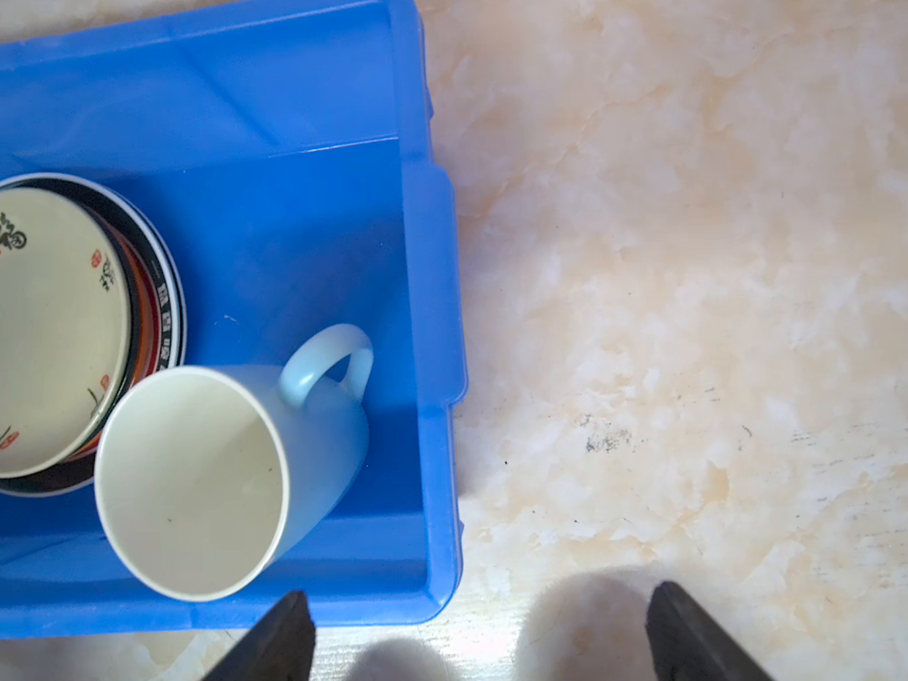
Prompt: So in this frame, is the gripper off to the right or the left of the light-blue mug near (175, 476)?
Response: Right

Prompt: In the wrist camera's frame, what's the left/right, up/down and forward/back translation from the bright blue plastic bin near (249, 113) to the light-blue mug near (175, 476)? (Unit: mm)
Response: Left 9 millimeters; down 178 millimeters; back 48 millimeters

